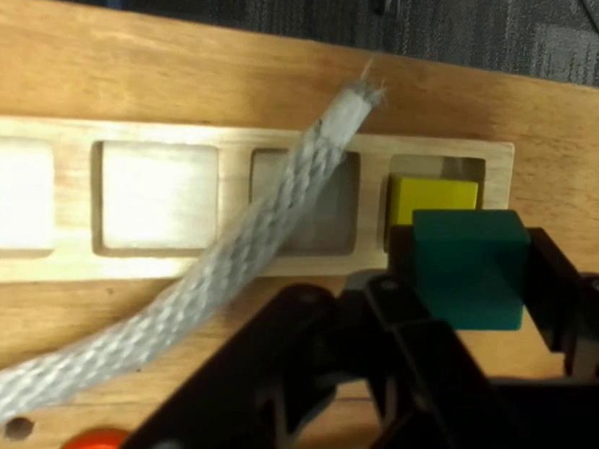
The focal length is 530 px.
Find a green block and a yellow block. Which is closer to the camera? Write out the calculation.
Green block: pixel (472, 282), depth ≈ 15.5 cm
Yellow block: pixel (435, 195), depth ≈ 20.4 cm
Comparison: 15.5 < 20.4
Closer: green block
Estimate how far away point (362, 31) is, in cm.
107.4
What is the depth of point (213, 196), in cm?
19.0
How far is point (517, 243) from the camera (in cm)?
15.1
